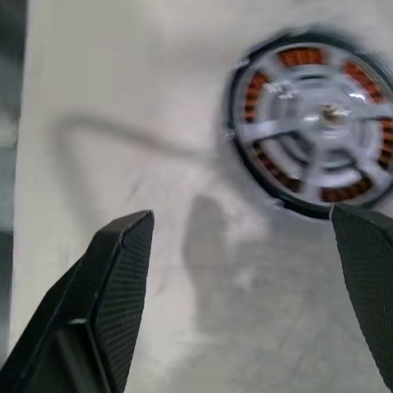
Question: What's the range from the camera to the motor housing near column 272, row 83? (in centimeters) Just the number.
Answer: 15.6

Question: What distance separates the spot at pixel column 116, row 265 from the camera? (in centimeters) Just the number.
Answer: 7.0

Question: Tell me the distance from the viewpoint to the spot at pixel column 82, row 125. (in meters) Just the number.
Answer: 0.155

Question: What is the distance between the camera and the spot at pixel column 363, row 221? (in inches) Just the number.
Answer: 3.2

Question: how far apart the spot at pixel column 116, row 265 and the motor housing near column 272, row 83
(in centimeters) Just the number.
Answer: 12.3

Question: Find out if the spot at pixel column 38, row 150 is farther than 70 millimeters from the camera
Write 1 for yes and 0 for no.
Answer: 1

